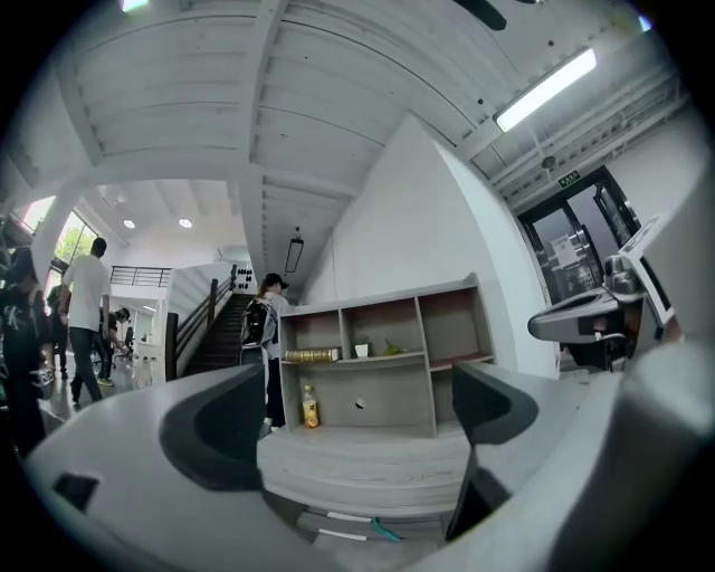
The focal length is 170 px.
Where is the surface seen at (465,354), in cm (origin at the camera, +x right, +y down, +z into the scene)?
(44.0, 30.1, 61.4)

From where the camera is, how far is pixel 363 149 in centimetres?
145.8

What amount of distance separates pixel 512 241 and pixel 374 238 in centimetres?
118.0

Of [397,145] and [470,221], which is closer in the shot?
[470,221]

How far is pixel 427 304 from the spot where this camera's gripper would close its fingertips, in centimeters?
66.5

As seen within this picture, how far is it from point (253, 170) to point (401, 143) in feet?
4.610

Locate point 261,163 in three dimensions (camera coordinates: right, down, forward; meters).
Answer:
(-0.968, -1.176, 1.300)

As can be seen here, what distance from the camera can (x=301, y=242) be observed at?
7.843 feet

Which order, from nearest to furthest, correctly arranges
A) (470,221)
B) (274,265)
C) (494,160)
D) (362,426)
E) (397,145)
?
(362,426), (470,221), (397,145), (494,160), (274,265)

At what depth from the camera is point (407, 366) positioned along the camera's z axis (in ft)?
2.194

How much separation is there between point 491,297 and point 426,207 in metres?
0.673

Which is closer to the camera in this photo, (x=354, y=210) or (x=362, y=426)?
(x=362, y=426)

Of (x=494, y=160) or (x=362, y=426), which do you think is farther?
(x=494, y=160)

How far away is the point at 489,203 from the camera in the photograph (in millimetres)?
1071

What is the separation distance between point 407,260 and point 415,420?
3.038ft

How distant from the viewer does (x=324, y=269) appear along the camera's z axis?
9.569 ft

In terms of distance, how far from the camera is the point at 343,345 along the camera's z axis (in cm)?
63.0

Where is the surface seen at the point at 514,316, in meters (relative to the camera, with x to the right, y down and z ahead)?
(0.670, 0.145, 0.577)

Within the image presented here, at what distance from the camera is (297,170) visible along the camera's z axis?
1479mm

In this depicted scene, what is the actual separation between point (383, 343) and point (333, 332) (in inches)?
9.73

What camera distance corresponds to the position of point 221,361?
2.537 m

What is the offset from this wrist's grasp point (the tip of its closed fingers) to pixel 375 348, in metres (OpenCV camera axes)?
(0.059, 0.236, 0.614)

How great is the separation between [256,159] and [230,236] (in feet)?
11.806

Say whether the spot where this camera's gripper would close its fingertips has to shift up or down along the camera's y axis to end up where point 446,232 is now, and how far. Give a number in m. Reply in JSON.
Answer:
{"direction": "up", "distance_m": 0.332}

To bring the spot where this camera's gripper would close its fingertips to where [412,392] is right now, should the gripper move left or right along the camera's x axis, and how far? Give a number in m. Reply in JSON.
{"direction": "right", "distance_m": 0.215}

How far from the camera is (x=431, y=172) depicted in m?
0.927

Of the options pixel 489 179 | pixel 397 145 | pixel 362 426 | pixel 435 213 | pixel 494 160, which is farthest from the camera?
pixel 489 179
